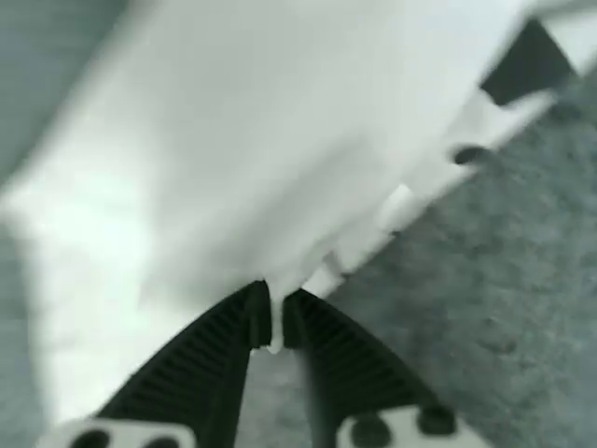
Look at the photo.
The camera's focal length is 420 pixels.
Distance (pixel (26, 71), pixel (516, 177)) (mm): 185
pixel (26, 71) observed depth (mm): 152
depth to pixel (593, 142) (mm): 155
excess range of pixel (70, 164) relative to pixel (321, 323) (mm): 53
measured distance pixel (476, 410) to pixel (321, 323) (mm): 133
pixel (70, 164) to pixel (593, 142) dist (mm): 198
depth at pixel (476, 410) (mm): 200
